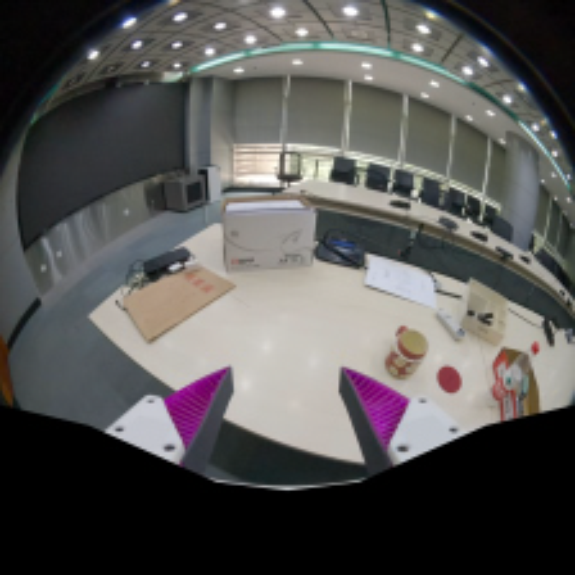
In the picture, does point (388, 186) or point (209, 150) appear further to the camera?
point (388, 186)

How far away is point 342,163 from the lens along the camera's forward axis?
408.3 centimetres

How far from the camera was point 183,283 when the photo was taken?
0.720 m

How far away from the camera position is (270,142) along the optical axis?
438.2 cm

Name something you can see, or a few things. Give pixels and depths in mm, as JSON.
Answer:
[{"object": "flat brown board", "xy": [178, 301], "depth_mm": 642}, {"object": "white box-shaped machine", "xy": [268, 237], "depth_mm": 740}, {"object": "small brownish jar-like container", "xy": [409, 350], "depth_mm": 425}, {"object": "small red disc", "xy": [450, 378], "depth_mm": 443}, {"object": "long pale bench", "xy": [283, 334], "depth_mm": 575}]

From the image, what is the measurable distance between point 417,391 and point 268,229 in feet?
2.135

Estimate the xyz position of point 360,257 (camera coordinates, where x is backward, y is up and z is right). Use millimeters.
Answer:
(-875, 115, 291)

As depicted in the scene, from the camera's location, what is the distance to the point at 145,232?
3067 mm

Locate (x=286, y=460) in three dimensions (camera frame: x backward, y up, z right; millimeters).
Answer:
(-945, -954, -15)

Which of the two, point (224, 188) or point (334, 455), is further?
point (224, 188)

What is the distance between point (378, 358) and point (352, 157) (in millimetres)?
5069

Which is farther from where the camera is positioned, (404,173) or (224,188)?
(224,188)

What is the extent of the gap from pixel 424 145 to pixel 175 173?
5.480m

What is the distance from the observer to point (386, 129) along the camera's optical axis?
147.72 inches

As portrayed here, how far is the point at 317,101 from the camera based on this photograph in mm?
3639

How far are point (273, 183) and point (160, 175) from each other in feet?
8.811

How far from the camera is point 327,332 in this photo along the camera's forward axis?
0.588m

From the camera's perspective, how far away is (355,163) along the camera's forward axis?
4082 millimetres
